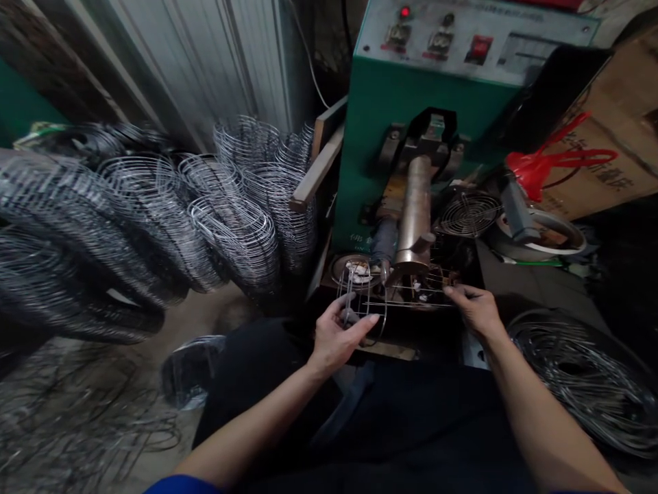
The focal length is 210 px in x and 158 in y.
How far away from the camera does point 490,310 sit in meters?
0.32

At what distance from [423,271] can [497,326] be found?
0.708 feet

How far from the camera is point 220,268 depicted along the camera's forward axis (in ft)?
3.17

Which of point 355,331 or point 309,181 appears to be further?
point 309,181

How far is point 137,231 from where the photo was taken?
0.70 metres

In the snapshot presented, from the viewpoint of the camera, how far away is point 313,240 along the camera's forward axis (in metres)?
0.77

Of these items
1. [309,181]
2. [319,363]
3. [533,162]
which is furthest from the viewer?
[533,162]

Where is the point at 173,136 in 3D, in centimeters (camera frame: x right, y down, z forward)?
(-86.1, -82.2, 131.2)

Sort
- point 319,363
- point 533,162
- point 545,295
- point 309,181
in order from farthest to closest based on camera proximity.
point 545,295, point 533,162, point 309,181, point 319,363

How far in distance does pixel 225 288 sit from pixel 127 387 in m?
0.50

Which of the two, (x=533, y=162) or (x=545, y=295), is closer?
(x=533, y=162)

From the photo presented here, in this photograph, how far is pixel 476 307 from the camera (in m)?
0.32

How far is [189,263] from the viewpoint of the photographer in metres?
0.84

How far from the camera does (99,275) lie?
74.3cm

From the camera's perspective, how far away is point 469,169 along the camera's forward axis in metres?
0.45

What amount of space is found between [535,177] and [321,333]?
63.6 centimetres

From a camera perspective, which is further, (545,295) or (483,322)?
(545,295)

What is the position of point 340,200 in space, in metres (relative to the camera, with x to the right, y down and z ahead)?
(0.038, -0.188, 0.658)

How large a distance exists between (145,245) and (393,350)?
99.3 centimetres

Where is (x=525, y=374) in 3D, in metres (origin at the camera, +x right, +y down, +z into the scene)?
(0.278, 0.238, 0.275)

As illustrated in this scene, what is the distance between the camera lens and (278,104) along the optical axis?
1.00m

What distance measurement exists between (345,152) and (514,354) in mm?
592

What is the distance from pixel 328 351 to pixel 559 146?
111.4 cm
